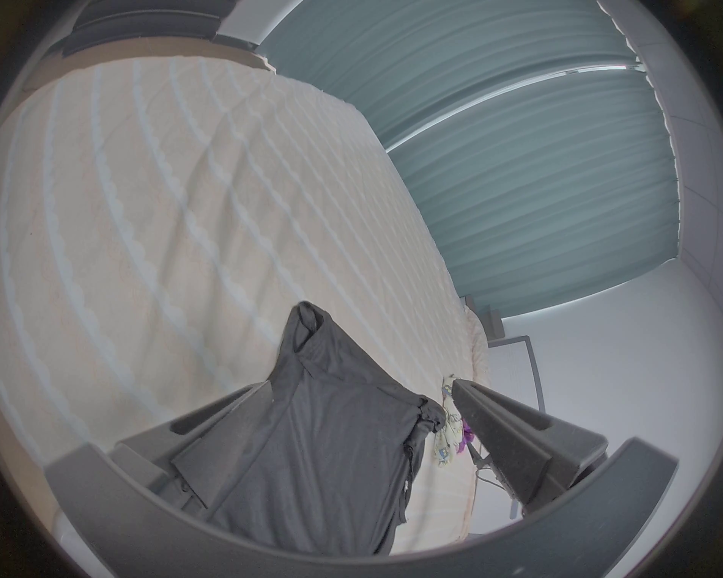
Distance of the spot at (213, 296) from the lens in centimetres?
In camera coordinates, the spot at (213, 296) has a depth of 18.3 centimetres.
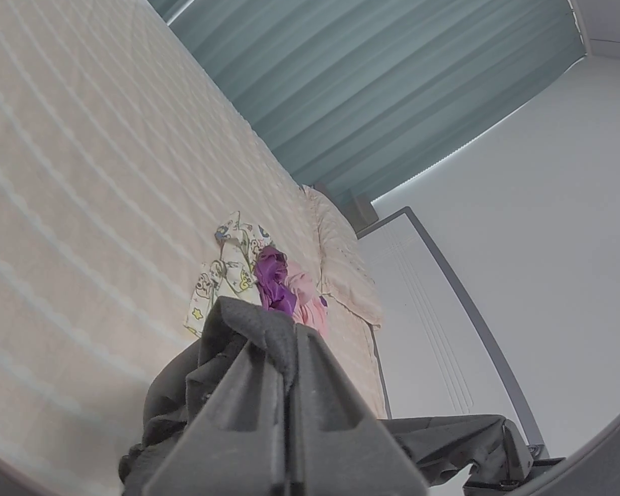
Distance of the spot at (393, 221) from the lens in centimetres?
In camera coordinates, the spot at (393, 221) has a depth of 154.4 centimetres.
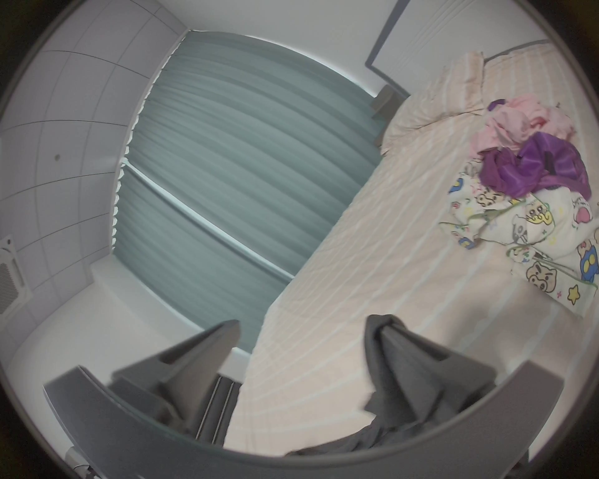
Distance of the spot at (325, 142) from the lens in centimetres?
In camera coordinates, the spot at (325, 142) has a depth of 118.6 centimetres.
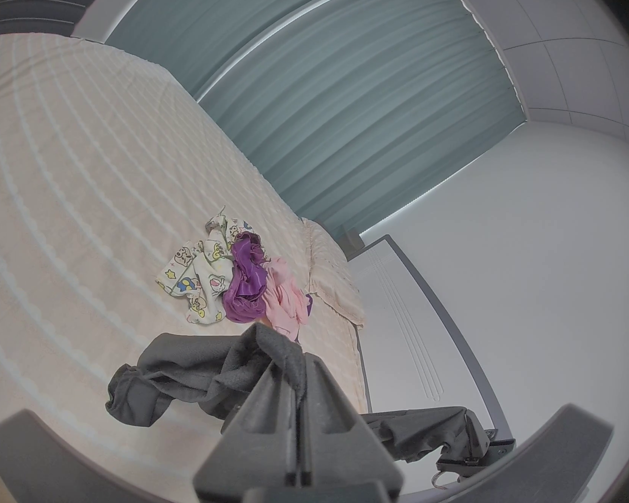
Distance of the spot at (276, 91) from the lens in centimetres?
In camera coordinates, the spot at (276, 91) has a depth of 120.6 centimetres.
